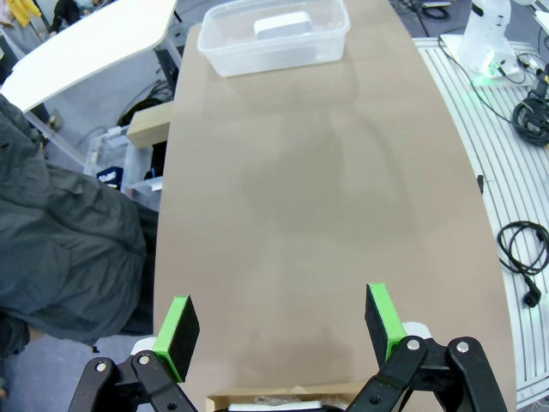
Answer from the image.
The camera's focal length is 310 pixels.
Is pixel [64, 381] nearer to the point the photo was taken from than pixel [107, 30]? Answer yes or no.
no
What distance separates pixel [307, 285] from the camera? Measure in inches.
about 18.7 in
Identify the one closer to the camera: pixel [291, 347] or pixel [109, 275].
pixel [291, 347]
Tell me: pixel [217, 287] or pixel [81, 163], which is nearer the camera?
pixel [217, 287]
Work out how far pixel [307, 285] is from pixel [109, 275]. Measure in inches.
about 15.0 in
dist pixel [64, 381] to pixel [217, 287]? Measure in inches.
about 68.3 in
